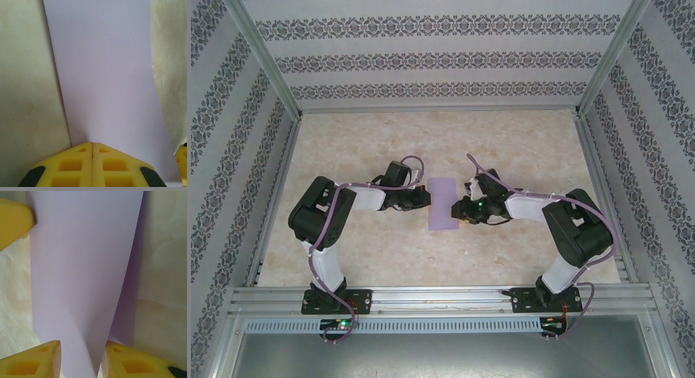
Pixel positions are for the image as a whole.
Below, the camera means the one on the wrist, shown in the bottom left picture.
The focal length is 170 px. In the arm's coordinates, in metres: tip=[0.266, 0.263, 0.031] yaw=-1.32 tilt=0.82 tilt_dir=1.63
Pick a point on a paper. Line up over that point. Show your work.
Paper: at (80, 264)
Where the gripper would land: (104, 334)
Gap right in the image ≈ -0.022 m
Gap up in the image ≈ 0.041 m
Image right, in the arm's axes = (cos(yaw), sin(yaw)) = (cos(-1.32), sin(-1.32)) = (0.248, -0.969)
Image up, in the arm's axes = (-sin(yaw), cos(yaw)) = (0.969, 0.248)
Move = gap right × image right + gap up × image up = -0.022 × (0.248, -0.969) + 0.041 × (0.969, 0.248) = (0.034, 0.031) m
New position = tip + move = (0.266, 0.263) + (0.034, 0.031) = (0.300, 0.294) m
Distance to move = √(0.034² + 0.031²) = 0.046 m
Already lined up (within 0.02 m)? 0.046 ≥ 0.02, so no
